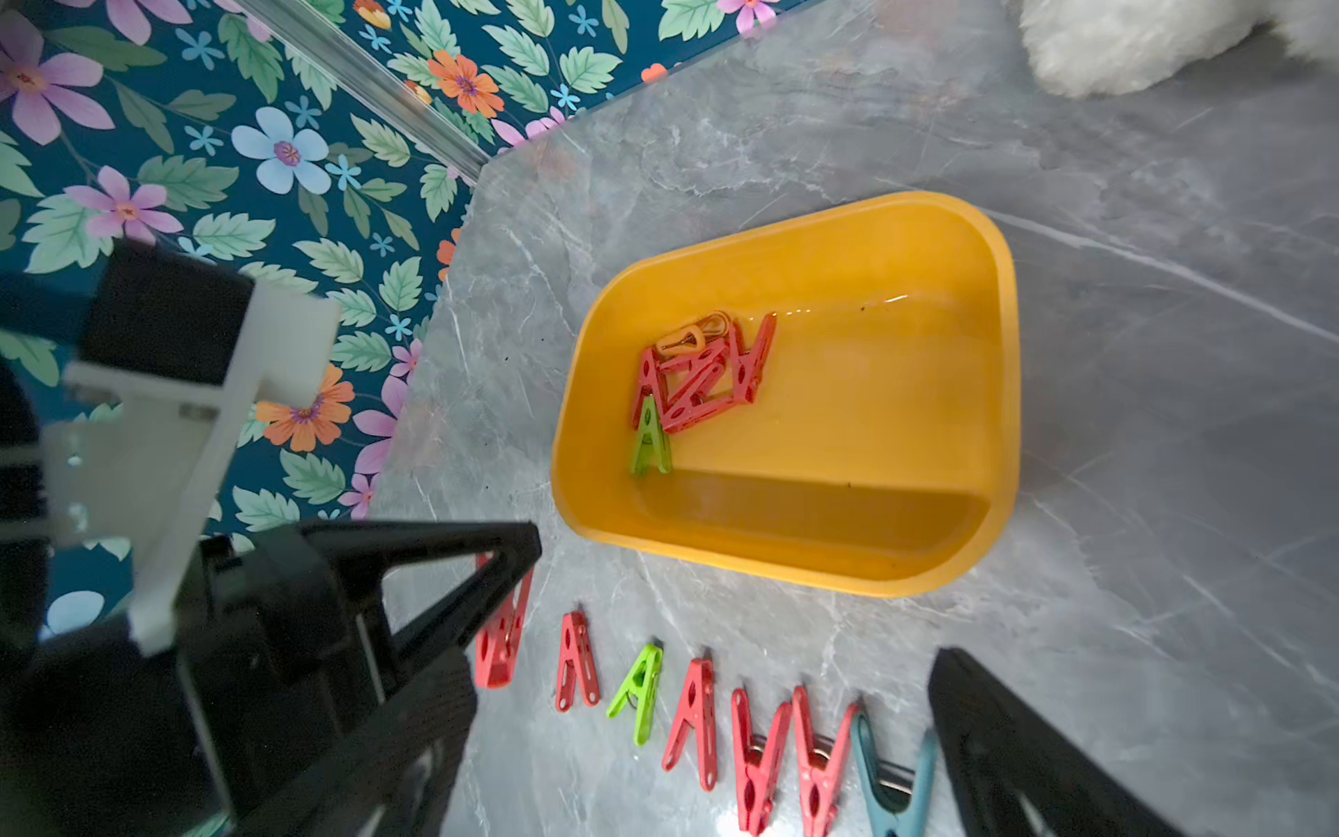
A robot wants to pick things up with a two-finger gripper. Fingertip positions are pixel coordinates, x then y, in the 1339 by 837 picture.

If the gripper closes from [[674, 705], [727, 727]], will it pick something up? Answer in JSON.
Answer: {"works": true}

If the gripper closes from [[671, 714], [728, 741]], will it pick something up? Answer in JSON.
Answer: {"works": true}

